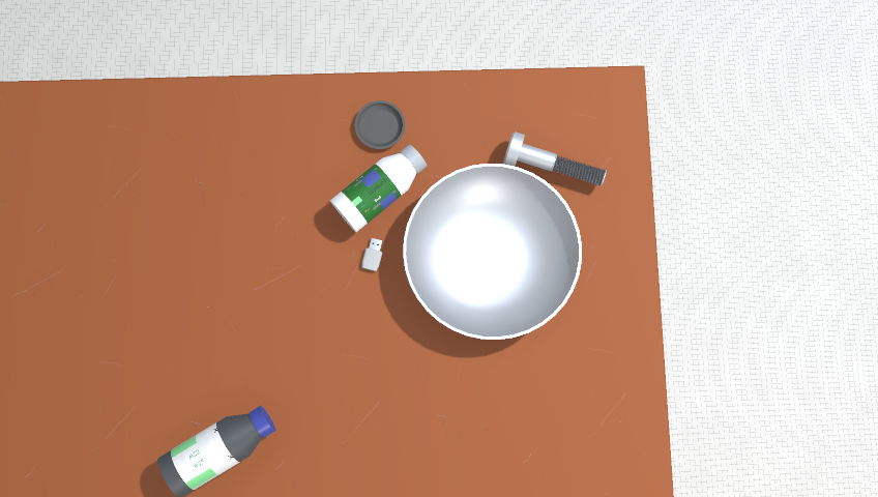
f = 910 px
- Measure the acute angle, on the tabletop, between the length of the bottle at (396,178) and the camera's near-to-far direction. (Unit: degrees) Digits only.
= 49
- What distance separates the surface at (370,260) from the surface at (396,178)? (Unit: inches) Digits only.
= 3.6
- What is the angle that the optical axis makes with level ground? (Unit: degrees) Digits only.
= 80
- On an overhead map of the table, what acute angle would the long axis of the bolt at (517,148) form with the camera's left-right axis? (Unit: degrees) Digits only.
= 18
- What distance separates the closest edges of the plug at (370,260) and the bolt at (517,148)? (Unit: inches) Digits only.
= 6.0
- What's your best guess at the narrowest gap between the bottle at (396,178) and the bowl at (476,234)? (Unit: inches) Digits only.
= 1.0
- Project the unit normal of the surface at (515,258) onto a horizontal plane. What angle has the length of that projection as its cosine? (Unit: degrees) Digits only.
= 90
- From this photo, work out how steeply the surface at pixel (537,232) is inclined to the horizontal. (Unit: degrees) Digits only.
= 29
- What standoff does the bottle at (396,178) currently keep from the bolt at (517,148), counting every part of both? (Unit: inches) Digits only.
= 3.2
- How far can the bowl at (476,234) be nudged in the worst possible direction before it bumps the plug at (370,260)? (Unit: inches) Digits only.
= 1.5
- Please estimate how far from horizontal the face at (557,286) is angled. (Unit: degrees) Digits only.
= 50
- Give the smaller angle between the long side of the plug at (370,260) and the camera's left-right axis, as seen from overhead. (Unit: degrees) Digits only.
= 76
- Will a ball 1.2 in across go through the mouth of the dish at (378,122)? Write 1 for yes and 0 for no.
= 1
